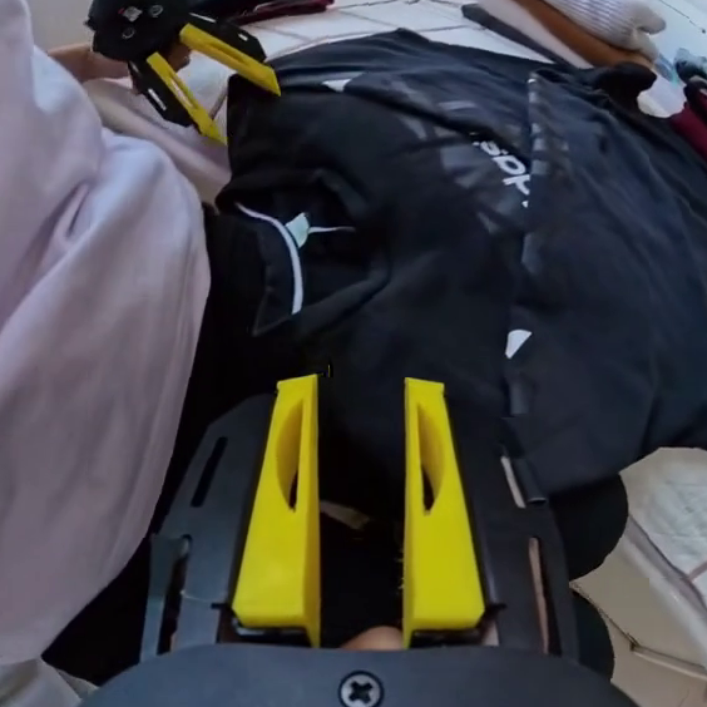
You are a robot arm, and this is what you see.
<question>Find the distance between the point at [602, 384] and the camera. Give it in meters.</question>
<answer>0.221 meters</answer>
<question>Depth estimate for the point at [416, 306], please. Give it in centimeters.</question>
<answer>26.5 centimeters</answer>
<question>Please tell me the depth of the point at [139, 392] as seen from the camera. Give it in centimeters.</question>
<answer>17.0 centimeters</answer>
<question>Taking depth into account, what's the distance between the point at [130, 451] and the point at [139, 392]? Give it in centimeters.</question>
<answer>3.2 centimeters</answer>
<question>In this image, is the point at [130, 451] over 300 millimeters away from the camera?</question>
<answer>no</answer>
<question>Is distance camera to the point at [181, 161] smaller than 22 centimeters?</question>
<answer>no</answer>
